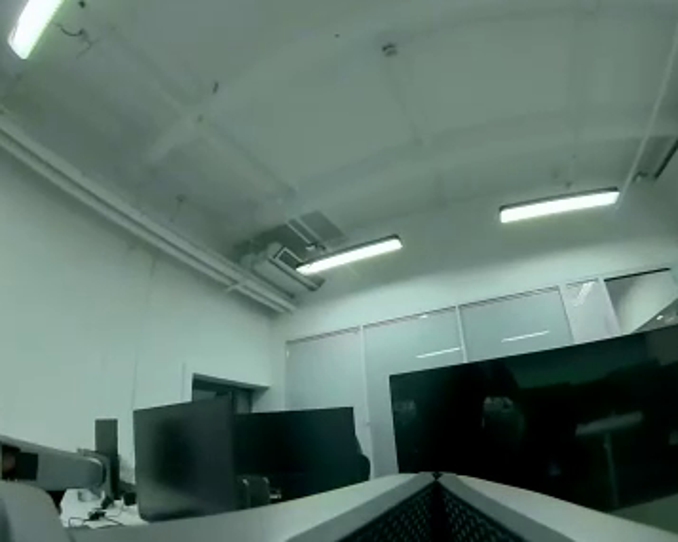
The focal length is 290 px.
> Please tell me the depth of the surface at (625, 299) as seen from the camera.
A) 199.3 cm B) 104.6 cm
A
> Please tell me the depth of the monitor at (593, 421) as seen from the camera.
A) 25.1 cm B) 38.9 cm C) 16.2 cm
A
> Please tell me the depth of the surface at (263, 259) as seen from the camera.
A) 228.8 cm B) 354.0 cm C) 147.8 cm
B
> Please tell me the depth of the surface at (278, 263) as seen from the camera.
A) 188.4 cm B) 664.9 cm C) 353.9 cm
C
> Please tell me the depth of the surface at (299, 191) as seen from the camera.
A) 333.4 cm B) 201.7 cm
A
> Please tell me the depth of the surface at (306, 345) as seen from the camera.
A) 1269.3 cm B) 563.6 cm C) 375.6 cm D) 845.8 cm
C
